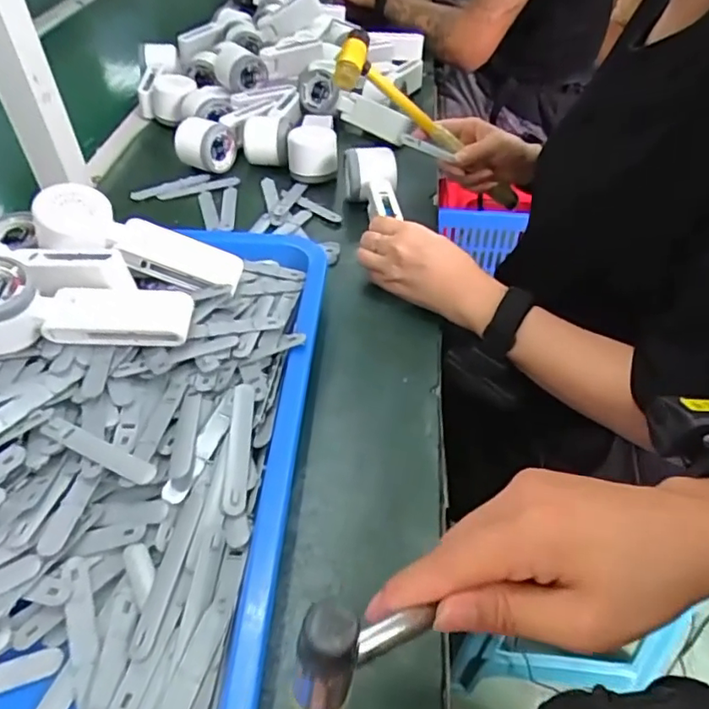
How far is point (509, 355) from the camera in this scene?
48.8 centimetres

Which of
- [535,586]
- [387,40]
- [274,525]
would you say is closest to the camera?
[535,586]

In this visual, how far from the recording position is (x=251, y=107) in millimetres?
788

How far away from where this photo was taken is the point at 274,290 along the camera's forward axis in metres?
0.532

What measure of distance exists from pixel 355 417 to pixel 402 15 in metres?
0.956

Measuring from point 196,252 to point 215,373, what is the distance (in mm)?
128

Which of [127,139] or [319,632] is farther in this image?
[127,139]

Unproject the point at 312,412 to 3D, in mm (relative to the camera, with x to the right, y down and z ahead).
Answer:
(-33, 46, 464)

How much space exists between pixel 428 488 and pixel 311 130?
1.523 feet

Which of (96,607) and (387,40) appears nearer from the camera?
(96,607)

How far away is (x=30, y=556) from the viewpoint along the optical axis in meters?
0.353

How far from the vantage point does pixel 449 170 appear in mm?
632

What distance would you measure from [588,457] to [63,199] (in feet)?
1.769

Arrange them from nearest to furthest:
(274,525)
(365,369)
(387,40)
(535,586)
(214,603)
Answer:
(535,586)
(214,603)
(274,525)
(365,369)
(387,40)

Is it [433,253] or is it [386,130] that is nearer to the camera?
[433,253]

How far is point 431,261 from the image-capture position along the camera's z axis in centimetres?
50.6

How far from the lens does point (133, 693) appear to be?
1.034 ft

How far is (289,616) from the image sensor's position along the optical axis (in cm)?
35.9

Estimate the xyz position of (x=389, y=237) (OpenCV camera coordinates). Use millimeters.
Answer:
(32, -106, 519)

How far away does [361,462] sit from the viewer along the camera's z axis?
0.431 meters

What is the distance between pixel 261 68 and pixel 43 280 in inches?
20.92

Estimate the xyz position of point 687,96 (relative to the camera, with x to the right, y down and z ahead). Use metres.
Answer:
(0.232, -0.180, 0.390)
